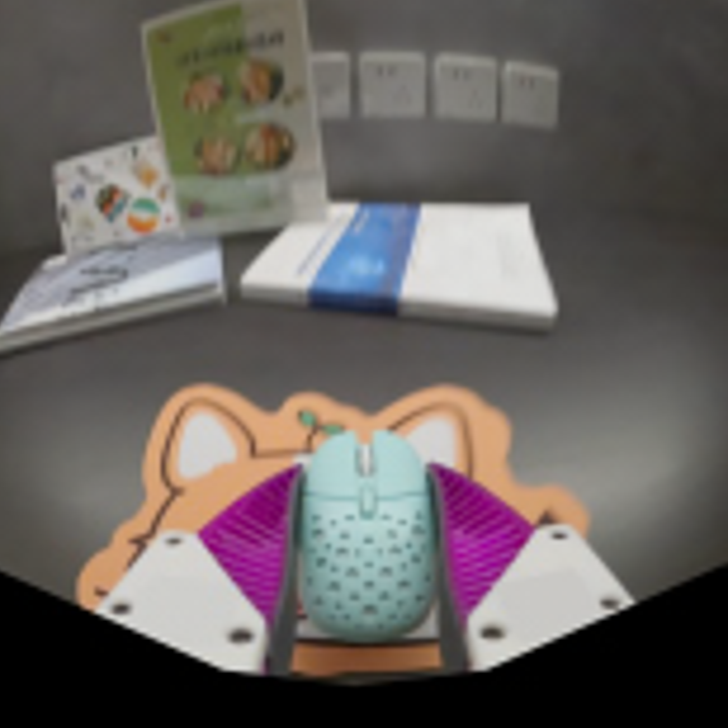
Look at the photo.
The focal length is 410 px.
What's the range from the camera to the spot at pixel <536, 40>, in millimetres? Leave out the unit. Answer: 411
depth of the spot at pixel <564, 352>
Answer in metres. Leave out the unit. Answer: 0.331
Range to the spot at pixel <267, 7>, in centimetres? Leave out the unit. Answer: 33.0
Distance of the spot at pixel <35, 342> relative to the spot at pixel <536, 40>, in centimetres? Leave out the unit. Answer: 75.6
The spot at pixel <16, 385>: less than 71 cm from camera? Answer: yes
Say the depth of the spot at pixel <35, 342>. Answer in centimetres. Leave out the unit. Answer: 34.5
